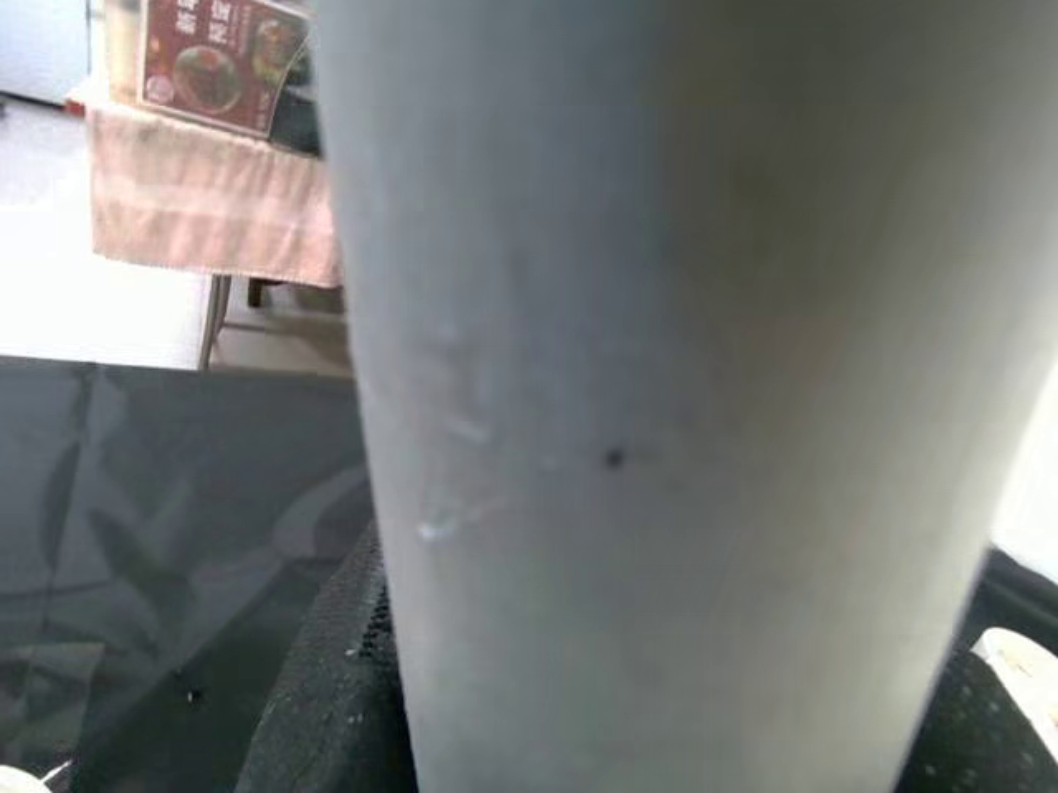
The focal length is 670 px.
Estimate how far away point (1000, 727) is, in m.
0.065
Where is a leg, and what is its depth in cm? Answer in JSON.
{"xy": [662, 380], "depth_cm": 4.7}
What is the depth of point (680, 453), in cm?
4.8
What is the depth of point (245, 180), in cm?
77.0
